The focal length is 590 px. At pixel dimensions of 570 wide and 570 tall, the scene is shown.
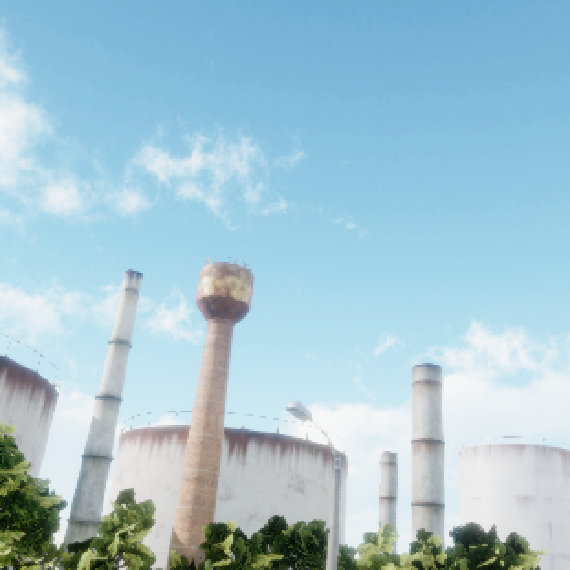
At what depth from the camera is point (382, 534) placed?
142 feet

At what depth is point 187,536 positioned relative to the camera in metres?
65.3

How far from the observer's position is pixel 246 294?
261 feet

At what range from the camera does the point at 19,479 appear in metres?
23.3

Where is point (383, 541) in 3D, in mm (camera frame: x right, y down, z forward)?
(7574, 19835, 42941)

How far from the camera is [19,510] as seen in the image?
23.4 m

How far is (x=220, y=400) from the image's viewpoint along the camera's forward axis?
73.6 meters

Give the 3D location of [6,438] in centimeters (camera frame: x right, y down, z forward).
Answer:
(-1168, 667, 2444)

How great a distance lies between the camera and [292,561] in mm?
38840

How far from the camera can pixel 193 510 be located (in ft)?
219

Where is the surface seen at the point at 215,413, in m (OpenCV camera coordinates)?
(-8.62, 16.64, 72.43)

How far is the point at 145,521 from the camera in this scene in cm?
3135
